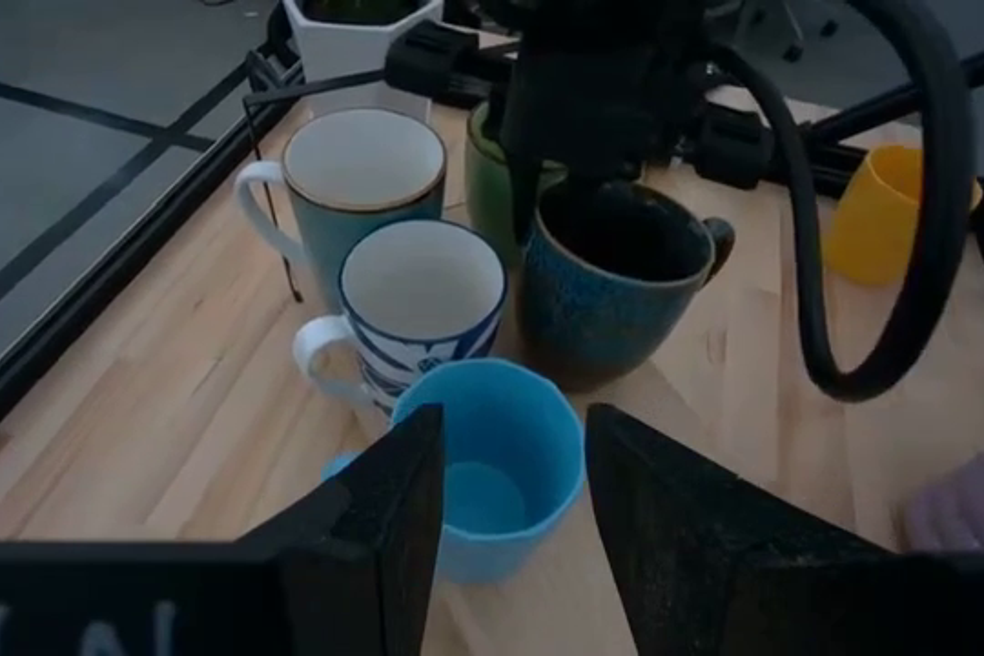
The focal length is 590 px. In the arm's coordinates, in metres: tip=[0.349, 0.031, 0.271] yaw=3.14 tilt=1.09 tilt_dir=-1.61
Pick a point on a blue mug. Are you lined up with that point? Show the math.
Blue mug: at (485, 463)
Spot straight below the gripper: below the picture
Error right in the picture ≈ 0.013 m
Error up in the picture ≈ 0.114 m
Picture right, in the arm's axes = (cos(yaw), sin(yaw)) = (cos(3.14), sin(3.14)) = (-1.000, 0.002)
Picture up, in the arm's axes = (-sin(yaw), cos(yaw)) = (-0.002, -1.000)
Move = error right · picture right + error up · picture up = 0.013 · (-1.000, 0.002) + 0.114 · (-0.002, -1.000) = (-0.013, -0.114) m
Target = tip + move = (0.349, 0.031) + (-0.013, -0.114) = (0.336, -0.083) m
Distance to move = √((-0.013)² + (-0.114)²) = 0.115 m
Lined up (within 0.02 m)? 0.115 ≥ 0.02, so no
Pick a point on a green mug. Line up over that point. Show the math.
Green mug: at (489, 174)
Spot straight below the gripper: below the picture
Error right in the picture ≈ 0.009 m
Error up in the picture ≈ 0.266 m
Picture right, in the arm's axes = (cos(yaw), sin(yaw)) = (cos(3.14), sin(3.14)) = (-1.000, 0.002)
Picture up, in the arm's axes = (-sin(yaw), cos(yaw)) = (-0.002, -1.000)
Move = error right · picture right + error up · picture up = 0.009 · (-1.000, 0.002) + 0.266 · (-0.002, -1.000) = (-0.010, -0.266) m
Target = tip + move = (0.349, 0.031) + (-0.010, -0.266) = (0.339, -0.235) m
Distance to move = √((-0.010)² + (-0.266)²) = 0.266 m
Lined up before the move (within 0.02 m)? 0.266 ≥ 0.02, so no
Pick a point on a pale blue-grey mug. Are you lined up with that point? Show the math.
Pale blue-grey mug: at (361, 183)
Spot straight below the gripper: below the picture
Error right in the picture ≈ -0.063 m
Error up in the picture ≈ 0.213 m
Picture right, in the arm's axes = (cos(yaw), sin(yaw)) = (cos(3.14), sin(3.14)) = (-1.000, 0.002)
Picture up, in the arm's axes = (-sin(yaw), cos(yaw)) = (-0.002, -1.000)
Move = error right · picture right + error up · picture up = -0.063 · (-1.000, 0.002) + 0.213 · (-0.002, -1.000) = (0.063, -0.213) m
Target = tip + move = (0.349, 0.031) + (0.063, -0.213) = (0.412, -0.182) m
Distance to move = √(0.063² + (-0.213)²) = 0.222 m
Lined up (within 0.02 m)? 0.222 ≥ 0.02, so no
